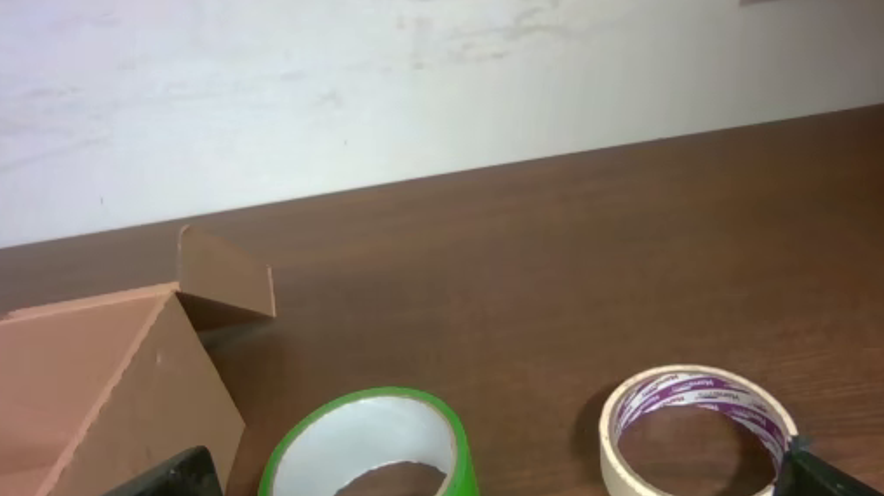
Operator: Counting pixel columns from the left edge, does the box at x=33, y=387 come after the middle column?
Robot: no
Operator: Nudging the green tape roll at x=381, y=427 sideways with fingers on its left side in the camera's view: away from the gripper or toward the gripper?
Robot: toward the gripper
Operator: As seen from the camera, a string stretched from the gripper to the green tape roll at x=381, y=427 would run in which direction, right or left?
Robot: left
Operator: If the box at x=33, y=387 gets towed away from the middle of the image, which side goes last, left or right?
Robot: right
